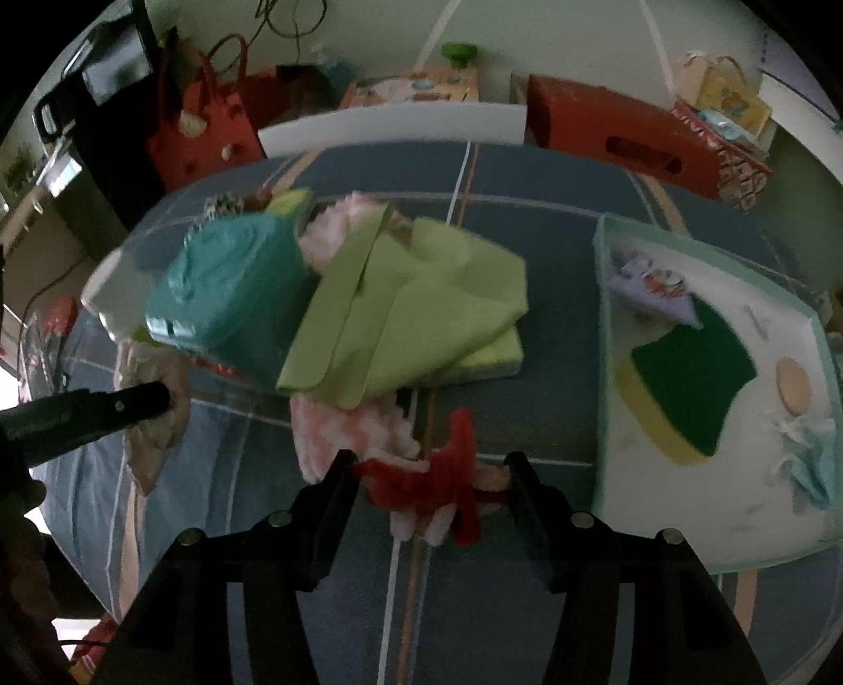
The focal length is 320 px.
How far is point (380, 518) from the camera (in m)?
0.148
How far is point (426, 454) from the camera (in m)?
0.161
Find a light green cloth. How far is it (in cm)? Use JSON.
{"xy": [393, 312], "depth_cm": 15.2}
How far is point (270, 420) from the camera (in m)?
0.178
